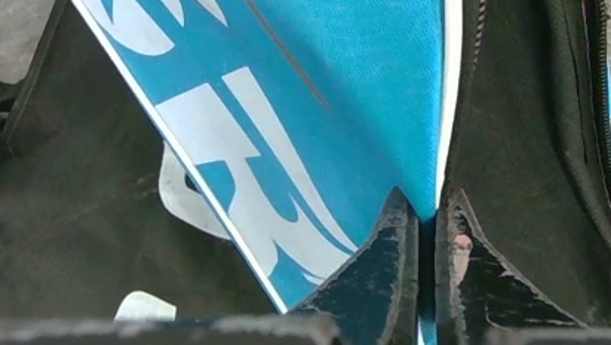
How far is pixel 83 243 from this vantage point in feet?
1.080

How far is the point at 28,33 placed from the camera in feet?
1.202

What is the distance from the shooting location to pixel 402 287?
89mm

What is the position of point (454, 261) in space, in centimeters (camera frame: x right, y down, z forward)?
(2.3, 1.4, 9.7)

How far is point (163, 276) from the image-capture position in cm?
33.4

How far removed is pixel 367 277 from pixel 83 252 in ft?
0.854

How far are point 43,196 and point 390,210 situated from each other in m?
0.246

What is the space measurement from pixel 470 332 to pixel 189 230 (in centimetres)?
27.7

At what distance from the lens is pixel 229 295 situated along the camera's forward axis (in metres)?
0.342

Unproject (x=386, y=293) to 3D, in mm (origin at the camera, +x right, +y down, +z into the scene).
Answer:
(11, 16, 87)

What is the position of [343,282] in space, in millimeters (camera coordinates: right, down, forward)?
(6, 15, 93)

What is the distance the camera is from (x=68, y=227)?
1.080 feet

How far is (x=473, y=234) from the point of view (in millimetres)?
109

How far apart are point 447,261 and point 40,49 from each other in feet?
0.978

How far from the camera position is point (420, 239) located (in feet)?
0.373

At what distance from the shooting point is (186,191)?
0.337 m
